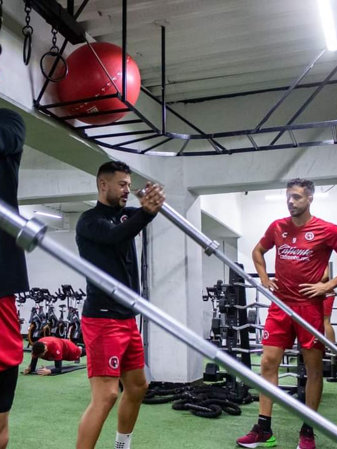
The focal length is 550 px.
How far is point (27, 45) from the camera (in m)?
3.17
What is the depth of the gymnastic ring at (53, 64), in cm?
345.8
